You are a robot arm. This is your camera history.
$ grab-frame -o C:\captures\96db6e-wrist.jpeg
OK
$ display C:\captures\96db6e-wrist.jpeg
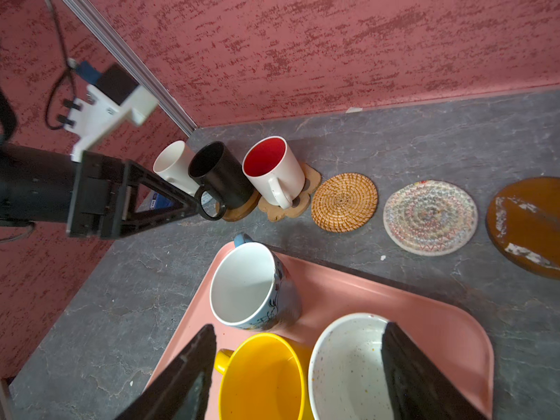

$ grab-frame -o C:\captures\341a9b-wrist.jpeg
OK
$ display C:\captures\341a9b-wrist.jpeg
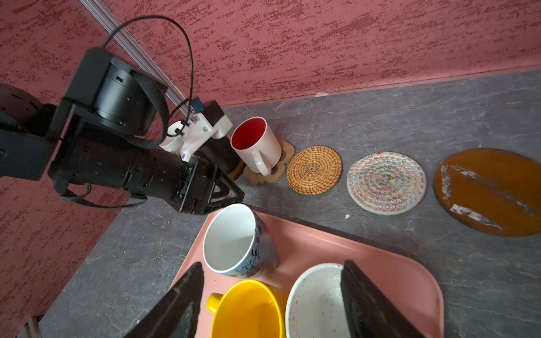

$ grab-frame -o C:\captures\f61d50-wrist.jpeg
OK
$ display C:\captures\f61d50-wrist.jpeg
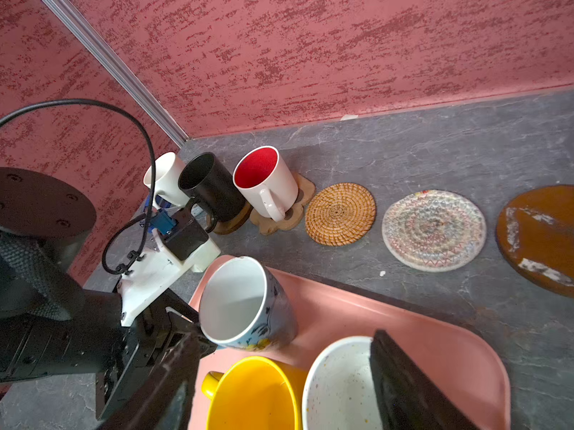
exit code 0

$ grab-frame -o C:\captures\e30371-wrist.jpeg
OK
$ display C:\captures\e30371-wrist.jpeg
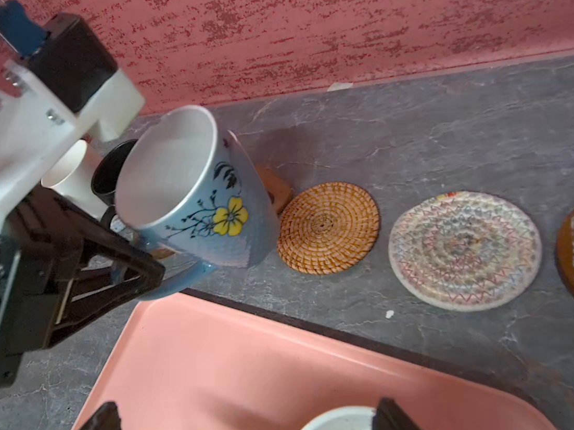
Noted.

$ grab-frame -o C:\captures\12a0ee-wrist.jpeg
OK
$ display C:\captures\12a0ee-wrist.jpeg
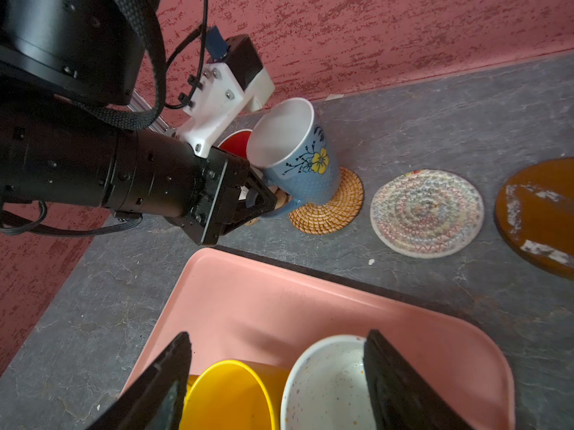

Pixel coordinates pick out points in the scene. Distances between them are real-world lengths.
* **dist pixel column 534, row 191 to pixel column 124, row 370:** 53.7 cm
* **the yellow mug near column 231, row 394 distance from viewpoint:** 21.2 cm
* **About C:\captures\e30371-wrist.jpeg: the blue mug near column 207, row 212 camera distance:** 19.1 cm
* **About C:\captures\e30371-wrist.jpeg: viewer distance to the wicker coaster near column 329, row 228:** 36.6 cm
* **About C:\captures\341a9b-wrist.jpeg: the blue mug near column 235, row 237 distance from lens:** 29.2 cm
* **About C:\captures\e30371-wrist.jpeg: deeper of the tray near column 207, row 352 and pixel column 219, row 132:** the tray near column 207, row 352
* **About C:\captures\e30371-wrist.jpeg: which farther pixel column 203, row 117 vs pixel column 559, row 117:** pixel column 559, row 117
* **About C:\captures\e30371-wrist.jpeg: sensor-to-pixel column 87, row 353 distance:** 39.4 cm
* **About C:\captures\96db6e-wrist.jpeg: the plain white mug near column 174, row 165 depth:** 47.5 cm
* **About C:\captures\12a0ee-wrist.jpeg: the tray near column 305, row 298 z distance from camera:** 28.6 cm
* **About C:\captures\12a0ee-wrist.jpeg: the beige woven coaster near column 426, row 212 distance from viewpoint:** 27.3 cm
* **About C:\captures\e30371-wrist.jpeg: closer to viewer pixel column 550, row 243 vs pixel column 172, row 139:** pixel column 172, row 139
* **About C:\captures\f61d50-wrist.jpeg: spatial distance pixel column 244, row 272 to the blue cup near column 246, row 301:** 4.2 cm
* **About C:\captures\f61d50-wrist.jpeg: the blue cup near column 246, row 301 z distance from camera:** 28.5 cm
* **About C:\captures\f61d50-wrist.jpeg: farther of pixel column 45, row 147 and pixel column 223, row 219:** pixel column 45, row 147
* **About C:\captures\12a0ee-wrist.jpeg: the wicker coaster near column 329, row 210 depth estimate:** 32.8 cm
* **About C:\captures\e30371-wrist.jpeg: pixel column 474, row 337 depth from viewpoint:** 27.6 cm
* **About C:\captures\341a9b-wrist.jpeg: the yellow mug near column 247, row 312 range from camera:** 24.8 cm
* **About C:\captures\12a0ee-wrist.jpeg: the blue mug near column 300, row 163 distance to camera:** 23.1 cm
